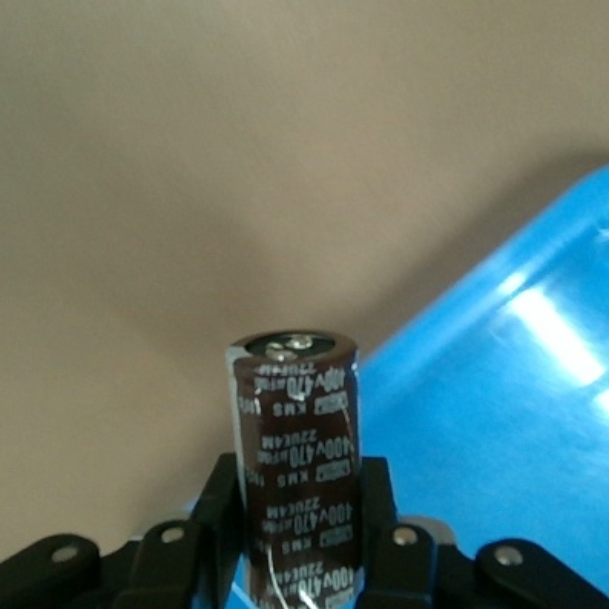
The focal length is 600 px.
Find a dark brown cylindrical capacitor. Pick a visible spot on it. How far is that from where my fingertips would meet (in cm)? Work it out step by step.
Where the fingertips would meet: at (302, 510), depth ≈ 16.4 cm
Dark brown cylindrical capacitor: at (296, 471), depth ≈ 12.6 cm
Forward = object depth − fingertip depth = 12.6 − 16.4 = -3.8 cm
Right of the fingertips ≈ 0.1 cm
Down from the fingertips ≈ -2.3 cm
Distance = √(forward² + right² + down²) = √((-3.8)² + 0.1² + (-2.3)²) = 4.4 cm
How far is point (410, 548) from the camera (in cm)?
11.4
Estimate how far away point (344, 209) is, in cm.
23.0
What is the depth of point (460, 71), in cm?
22.2
